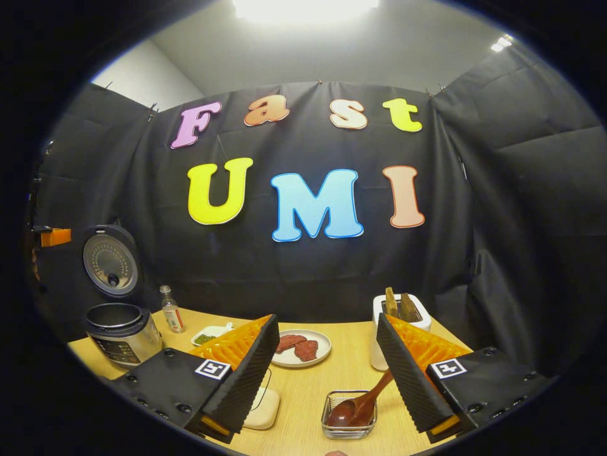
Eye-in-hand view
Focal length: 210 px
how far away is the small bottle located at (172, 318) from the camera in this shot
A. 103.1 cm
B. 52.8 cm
B.
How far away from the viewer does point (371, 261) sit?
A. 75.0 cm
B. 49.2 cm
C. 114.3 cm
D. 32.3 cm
A.
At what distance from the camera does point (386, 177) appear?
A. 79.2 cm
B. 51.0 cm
A.
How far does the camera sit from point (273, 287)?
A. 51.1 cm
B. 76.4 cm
B.
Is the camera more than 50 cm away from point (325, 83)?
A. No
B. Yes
B.
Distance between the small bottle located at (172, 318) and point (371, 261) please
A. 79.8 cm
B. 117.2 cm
A.
